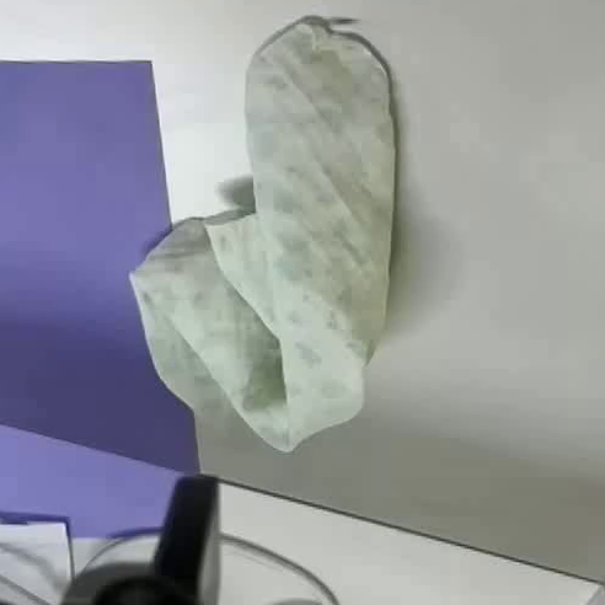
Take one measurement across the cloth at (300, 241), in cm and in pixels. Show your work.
True size ≈ 21.6 cm
Edges: (201, 421), (389, 83)
Size in pixels = √((389 - 201)² + (421 - 83)²) = 387 px
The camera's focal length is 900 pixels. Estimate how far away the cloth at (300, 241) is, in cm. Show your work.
Depth = focal length · true size / size in pixels = 900 · 21.6 / 387 = 50.2 cm
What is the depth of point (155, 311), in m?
0.503
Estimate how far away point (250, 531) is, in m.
0.636
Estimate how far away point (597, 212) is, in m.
0.493
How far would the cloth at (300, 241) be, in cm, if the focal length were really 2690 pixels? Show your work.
Depth = focal length · true size / size in pixels = 2690 · 21.6 / 387 = 150.1 cm
